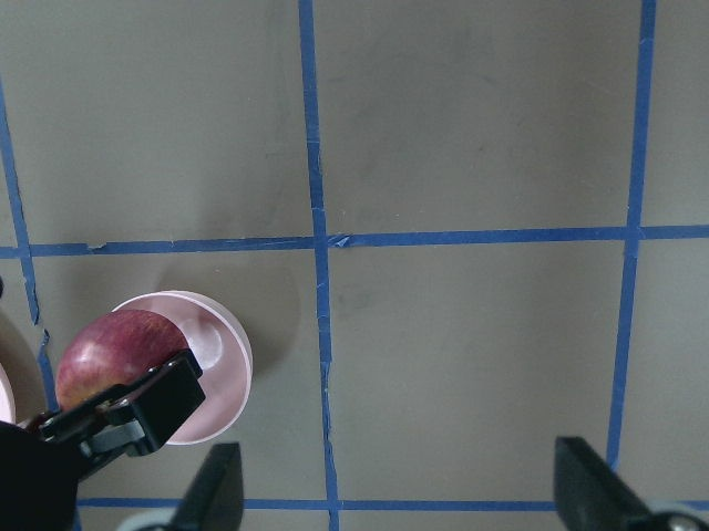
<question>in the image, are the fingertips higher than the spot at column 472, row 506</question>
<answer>Yes.</answer>
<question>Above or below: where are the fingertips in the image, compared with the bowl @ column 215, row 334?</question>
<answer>Below.</answer>
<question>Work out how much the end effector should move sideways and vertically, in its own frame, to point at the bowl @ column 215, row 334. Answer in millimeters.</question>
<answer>130 mm to the left and 24 mm down.</answer>
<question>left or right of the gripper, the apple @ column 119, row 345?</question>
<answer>Left.</answer>
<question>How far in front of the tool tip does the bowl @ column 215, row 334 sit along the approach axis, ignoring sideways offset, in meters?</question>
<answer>0.258 m.</answer>
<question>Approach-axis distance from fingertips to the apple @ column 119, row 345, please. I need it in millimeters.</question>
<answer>157 mm.</answer>
